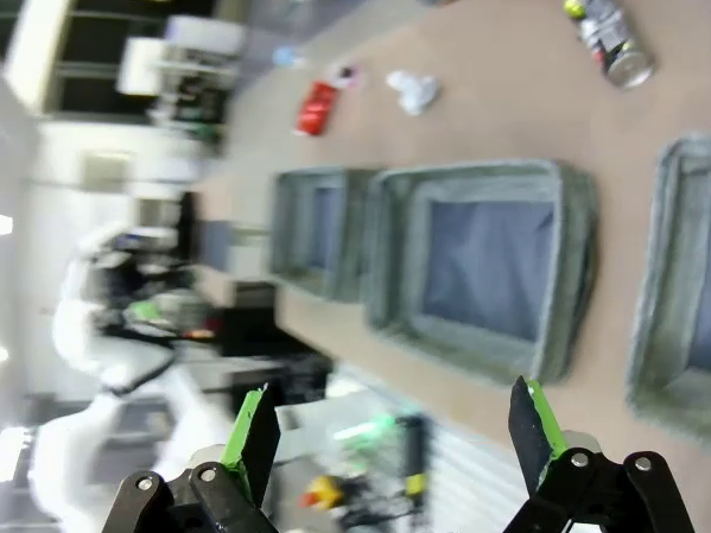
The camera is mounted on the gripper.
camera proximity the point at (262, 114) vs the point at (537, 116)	point at (537, 116)
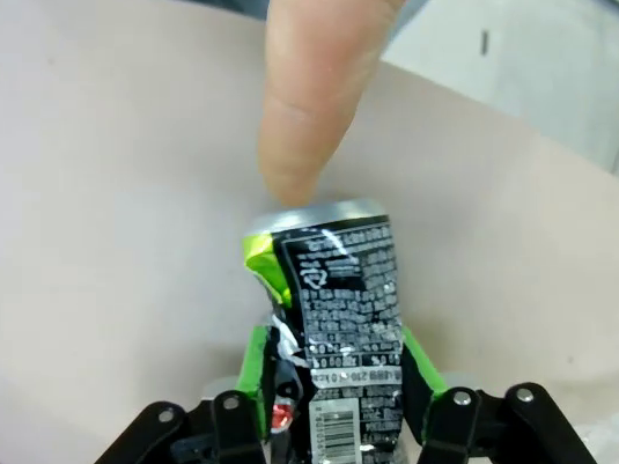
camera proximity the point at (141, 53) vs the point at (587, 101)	point at (141, 53)
